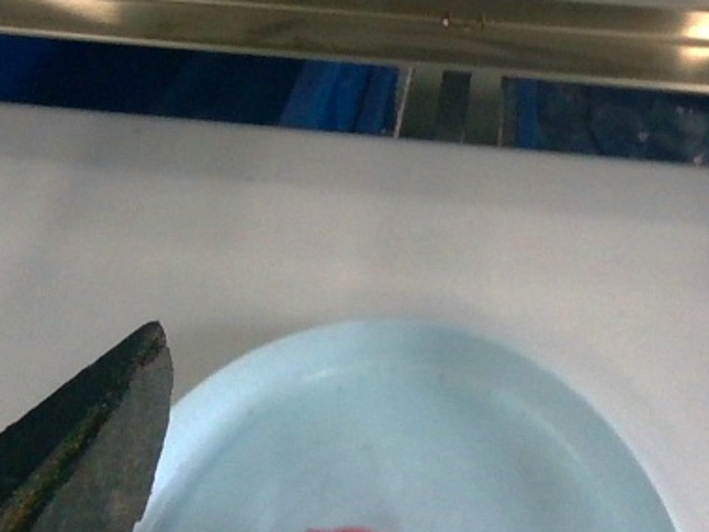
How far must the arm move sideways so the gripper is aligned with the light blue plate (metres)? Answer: left 0.011m
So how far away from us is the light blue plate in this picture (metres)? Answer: approximately 0.246m
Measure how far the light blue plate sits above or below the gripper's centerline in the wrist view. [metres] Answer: down 0.124m
